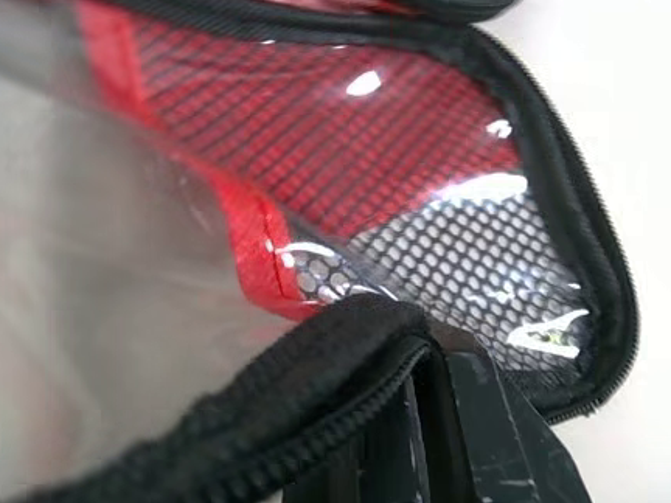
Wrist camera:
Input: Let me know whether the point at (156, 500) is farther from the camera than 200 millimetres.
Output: No.
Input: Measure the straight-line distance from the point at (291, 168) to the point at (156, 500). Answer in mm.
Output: 89 millimetres.
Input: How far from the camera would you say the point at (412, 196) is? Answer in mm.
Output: 150 millimetres.
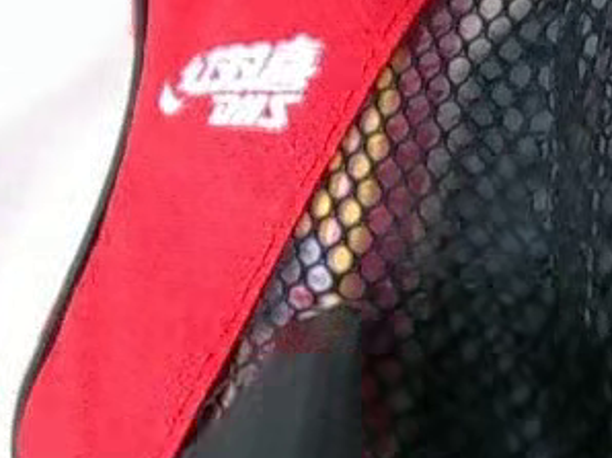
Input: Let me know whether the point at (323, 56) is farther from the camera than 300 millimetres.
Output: No.
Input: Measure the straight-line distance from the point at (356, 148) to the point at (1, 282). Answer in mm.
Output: 126 millimetres.
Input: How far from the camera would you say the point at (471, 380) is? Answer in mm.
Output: 88 millimetres.
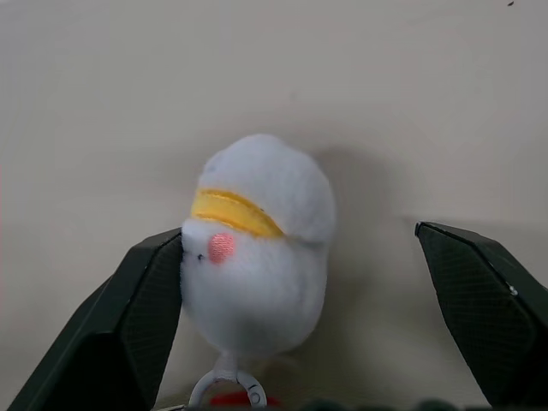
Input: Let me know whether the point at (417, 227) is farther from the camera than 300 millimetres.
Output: No.
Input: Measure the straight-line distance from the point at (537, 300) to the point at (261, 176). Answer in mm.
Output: 65 millimetres.
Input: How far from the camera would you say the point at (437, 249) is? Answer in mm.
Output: 92 millimetres.
